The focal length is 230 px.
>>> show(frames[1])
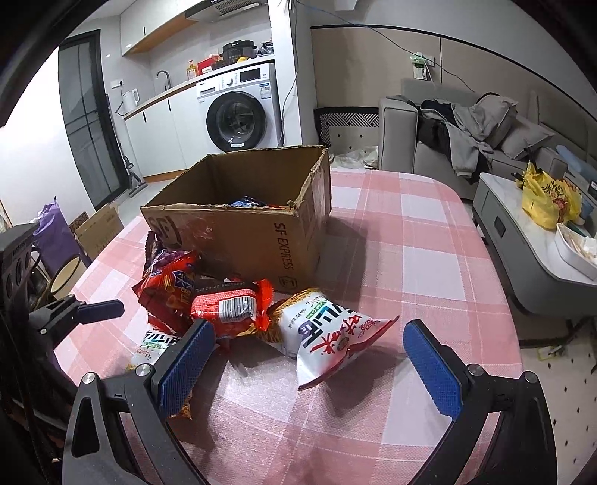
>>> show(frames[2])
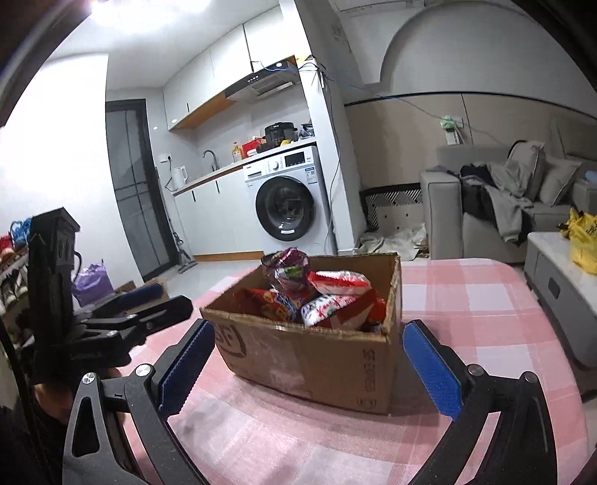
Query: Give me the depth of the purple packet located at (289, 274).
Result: around 28.0 cm
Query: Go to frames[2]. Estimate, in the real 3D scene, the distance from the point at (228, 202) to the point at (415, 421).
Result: around 231.2 cm
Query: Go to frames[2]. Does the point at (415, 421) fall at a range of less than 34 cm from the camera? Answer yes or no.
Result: yes
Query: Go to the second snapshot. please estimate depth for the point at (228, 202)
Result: around 216.3 cm
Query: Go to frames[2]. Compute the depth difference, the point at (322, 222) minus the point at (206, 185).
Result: around -41.0 cm
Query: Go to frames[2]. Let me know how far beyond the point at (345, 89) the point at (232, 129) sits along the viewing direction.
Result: around 54.7 cm
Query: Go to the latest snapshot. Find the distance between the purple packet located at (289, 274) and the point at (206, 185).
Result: around 234.9 cm
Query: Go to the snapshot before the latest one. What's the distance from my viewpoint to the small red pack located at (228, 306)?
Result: around 18.1 cm
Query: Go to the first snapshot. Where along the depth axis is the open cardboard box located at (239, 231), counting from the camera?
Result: around 20.9 cm
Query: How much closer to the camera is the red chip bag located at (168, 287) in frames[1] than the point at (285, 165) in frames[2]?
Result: 150.7 cm
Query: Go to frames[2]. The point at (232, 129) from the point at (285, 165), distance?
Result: around 120.8 cm
